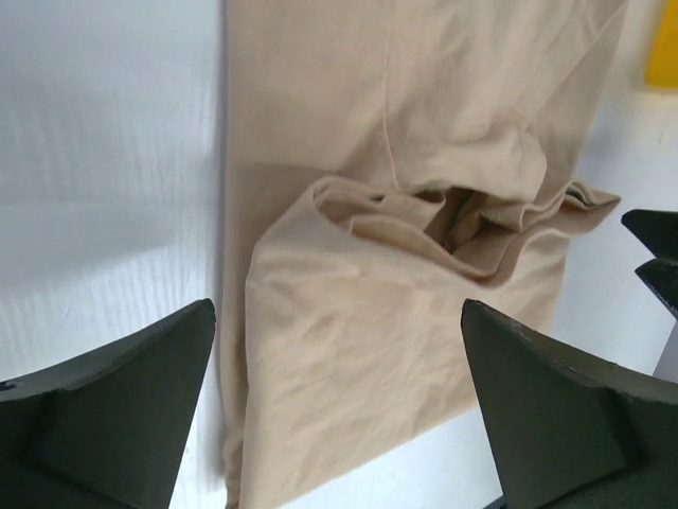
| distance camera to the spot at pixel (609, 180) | 0.35 metres |
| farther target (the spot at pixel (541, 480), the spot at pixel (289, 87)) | the spot at pixel (289, 87) |
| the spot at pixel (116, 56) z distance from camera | 0.13 metres |
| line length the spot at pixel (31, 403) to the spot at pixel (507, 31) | 0.25 metres |
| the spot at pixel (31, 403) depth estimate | 0.06 metres |
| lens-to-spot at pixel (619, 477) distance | 0.07 metres |
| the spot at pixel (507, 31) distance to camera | 0.22 metres |
